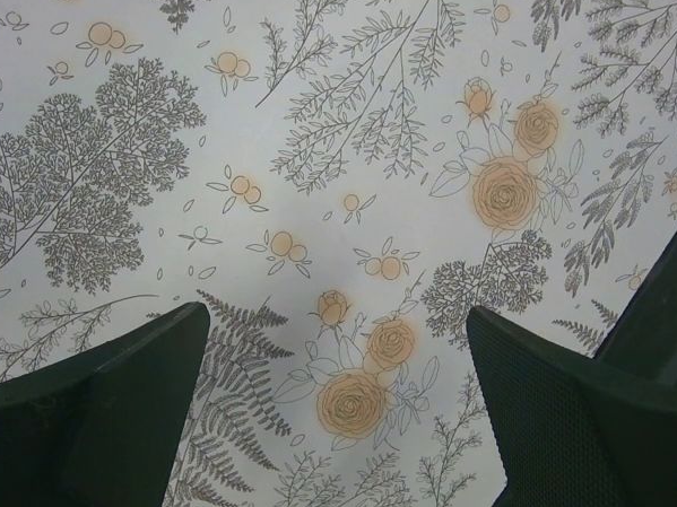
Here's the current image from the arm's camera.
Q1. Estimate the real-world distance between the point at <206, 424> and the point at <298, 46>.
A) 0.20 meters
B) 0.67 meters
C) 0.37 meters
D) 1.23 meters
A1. A

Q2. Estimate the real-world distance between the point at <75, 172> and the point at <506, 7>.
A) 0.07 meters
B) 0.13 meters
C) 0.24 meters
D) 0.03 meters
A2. C

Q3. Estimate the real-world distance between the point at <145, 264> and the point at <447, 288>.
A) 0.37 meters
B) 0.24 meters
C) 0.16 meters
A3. C

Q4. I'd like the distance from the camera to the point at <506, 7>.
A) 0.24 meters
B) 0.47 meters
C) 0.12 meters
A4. A

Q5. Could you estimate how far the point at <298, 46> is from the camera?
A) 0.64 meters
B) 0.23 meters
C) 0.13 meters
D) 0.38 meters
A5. B

